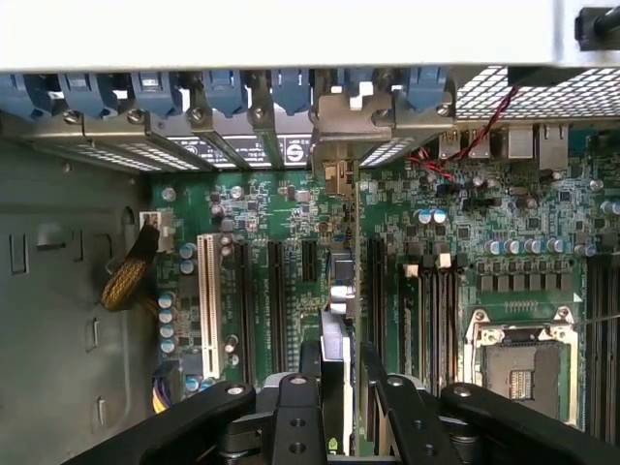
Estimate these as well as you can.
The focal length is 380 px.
- How far away from the viewer does the spot at (193, 43) sit? Answer in inches. Just the number.
= 3
- Which would the camera see as farther away: the gpu at (336, 319) or the spot at (554, 396)?
= spot at (554, 396)
- Of the green main board at (291, 242) and the blue clips at (222, 91), is the latter farther from the camera? (Y/N)
= N
- please estimate depth for the spot at (240, 321)
Answer in inches. Just the number.
= 9
- In this photo, does the spot at (499, 201) lie less than 3.9 inches from the point the shot was taken from? (Y/N)
= N
- Distance of the spot at (28, 99) from the lens? Answer in inches. Just the number.
= 4
- How far away does the spot at (189, 51) sit from the point where this was shot? Answer in inches. Just the number.
= 3
- depth from camera for the spot at (91, 368)
Answer in inches. Just the number.
= 7
